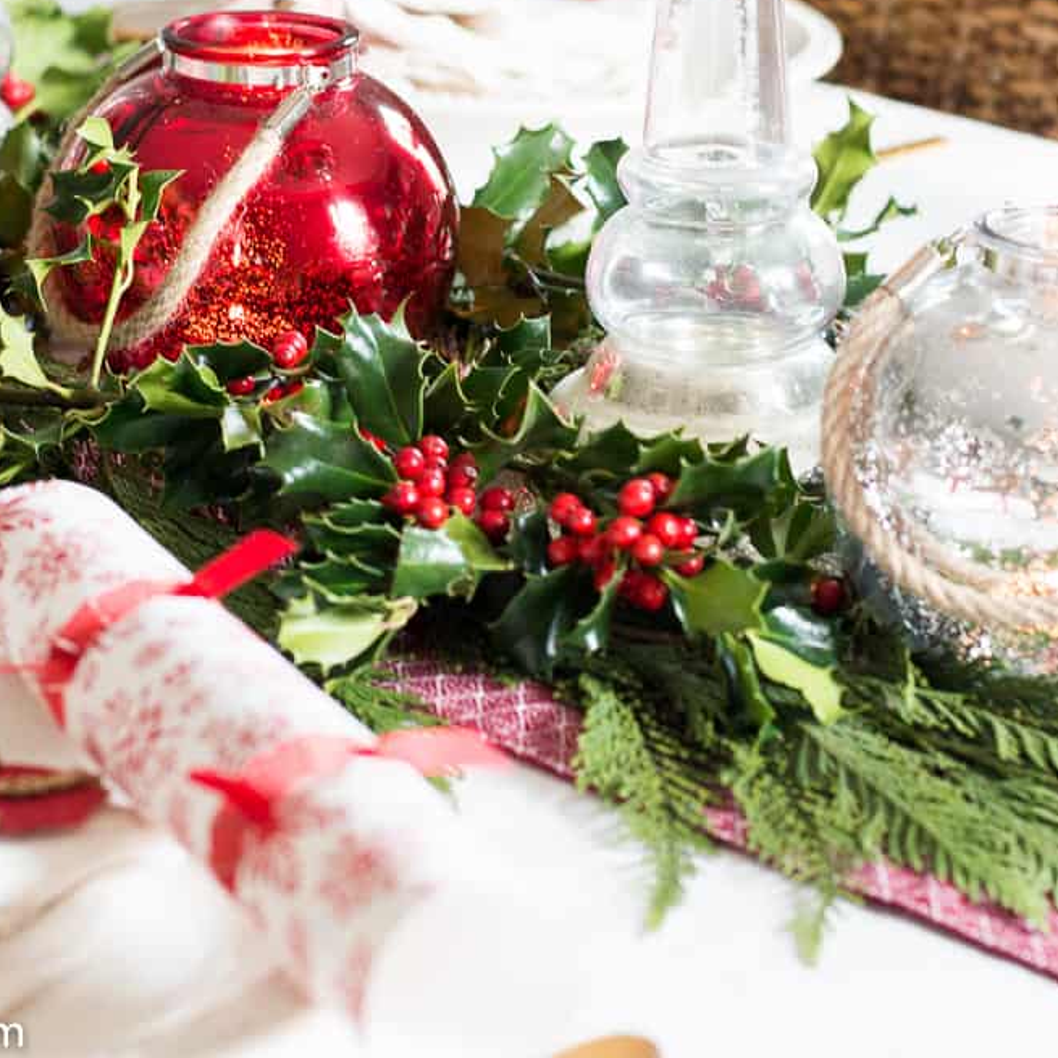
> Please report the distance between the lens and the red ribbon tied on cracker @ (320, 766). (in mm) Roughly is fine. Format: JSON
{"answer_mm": 799}
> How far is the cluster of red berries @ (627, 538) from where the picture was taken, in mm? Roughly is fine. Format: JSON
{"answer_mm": 942}
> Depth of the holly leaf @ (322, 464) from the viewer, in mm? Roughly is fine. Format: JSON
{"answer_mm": 986}
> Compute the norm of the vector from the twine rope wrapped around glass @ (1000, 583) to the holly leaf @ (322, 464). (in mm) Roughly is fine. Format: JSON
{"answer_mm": 214}
